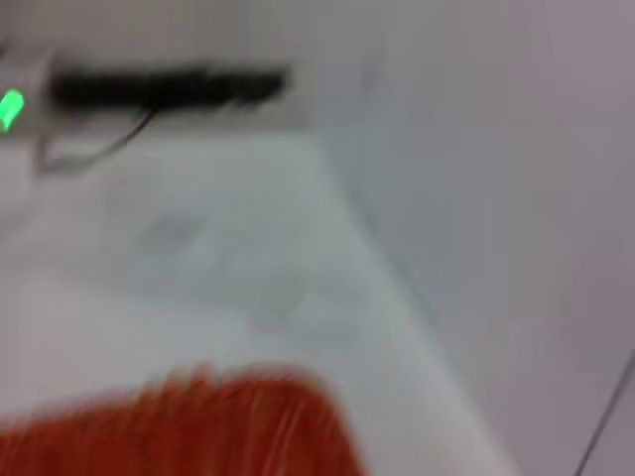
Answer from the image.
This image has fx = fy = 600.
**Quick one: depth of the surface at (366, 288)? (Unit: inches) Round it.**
About 23 in

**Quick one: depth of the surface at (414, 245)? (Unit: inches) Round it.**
About 20 in

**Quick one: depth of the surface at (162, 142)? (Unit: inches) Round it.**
About 32 in

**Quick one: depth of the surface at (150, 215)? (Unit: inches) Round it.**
About 26 in

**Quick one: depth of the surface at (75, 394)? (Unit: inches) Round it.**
About 18 in

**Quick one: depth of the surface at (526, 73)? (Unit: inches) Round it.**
About 14 in

